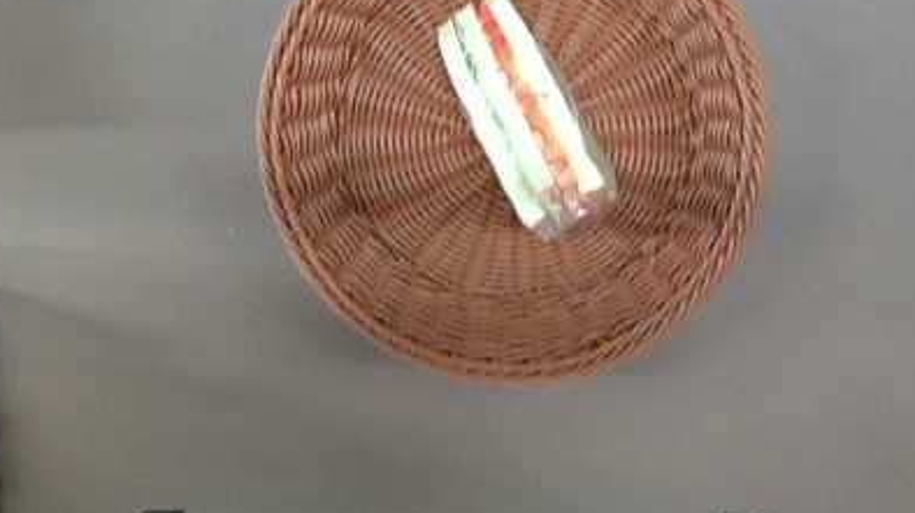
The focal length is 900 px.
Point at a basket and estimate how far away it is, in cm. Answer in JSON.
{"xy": [400, 228], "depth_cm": 57.3}
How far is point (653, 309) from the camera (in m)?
0.547
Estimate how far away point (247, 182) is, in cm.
58.0
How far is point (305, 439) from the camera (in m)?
0.627
